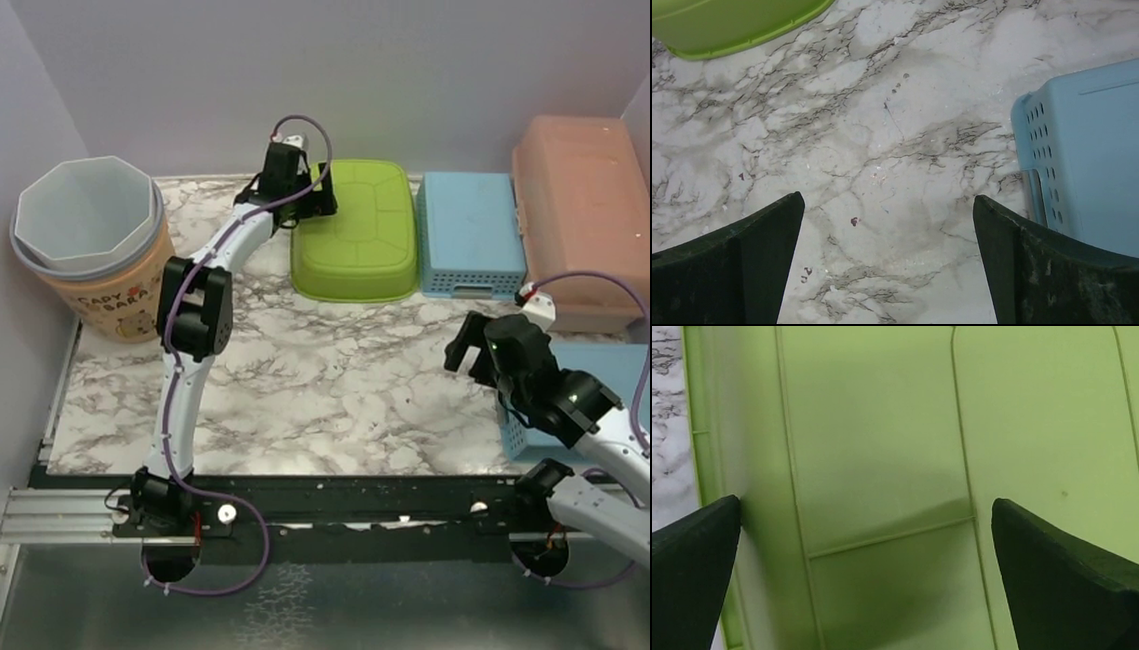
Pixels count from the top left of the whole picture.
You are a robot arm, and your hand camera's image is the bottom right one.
Q: Before grasping the green container @ x=967, y=405, should you move the gripper right? (yes/no)
A: Yes
Q: Along the gripper's forward direction, how far do the fingertips have left to the green container @ x=967, y=405 (cm)?
A: Around 3.3cm
